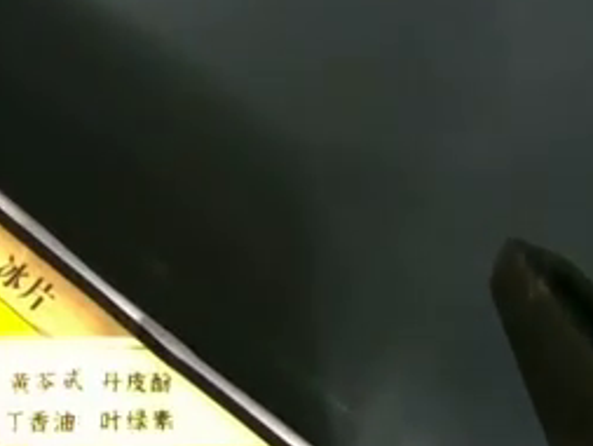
how far between the surface at (495, 45) and the surface at (45, 41)
a: 110 millimetres
b: 248 millimetres
c: 165 millimetres
d: 74 millimetres
a: 110 millimetres
What's the depth of the surface at (59, 3) in this frame?
a: 92 millimetres
b: 440 millimetres
c: 201 millimetres
c: 201 millimetres
Could you estimate how far the surface at (331, 57) is from the camera?
a: 382 millimetres
b: 734 millimetres
c: 199 millimetres
c: 199 millimetres
